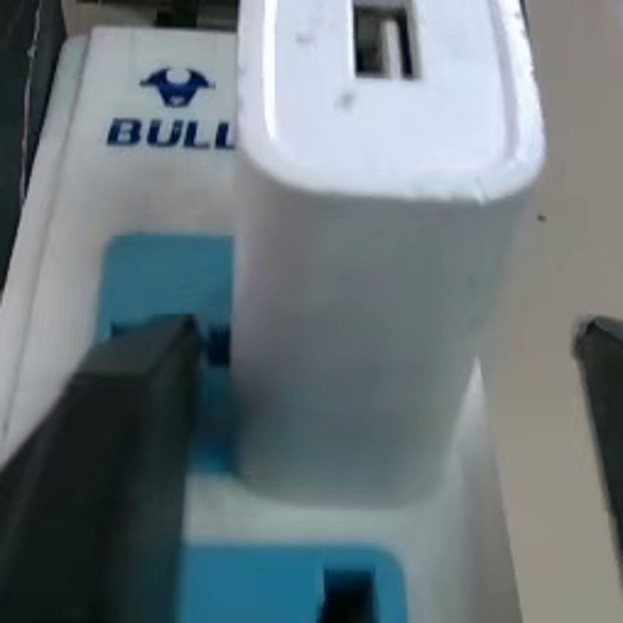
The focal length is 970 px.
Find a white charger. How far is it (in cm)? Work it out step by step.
Pixel: (388, 141)
Opposite edges: (237, 201), (524, 207)
Apparent size = √((524 − 237)² + (207 − 201)²) = 287 px
Physical size ≈ 2.4 cm
Distance from the camera = focal length × physical size ÷ apparent size = 970 × 2.4 ÷ 287 = 8.1 cm
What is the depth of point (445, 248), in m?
0.08
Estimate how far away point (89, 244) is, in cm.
12.9
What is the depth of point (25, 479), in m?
0.07
